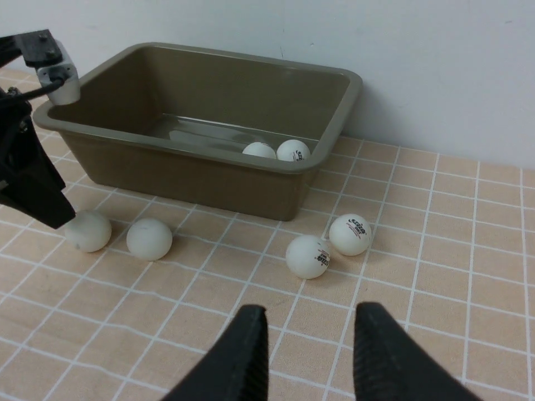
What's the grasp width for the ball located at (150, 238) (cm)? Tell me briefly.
The estimated width of the ball located at (150, 238) is 4.1 centimetres.

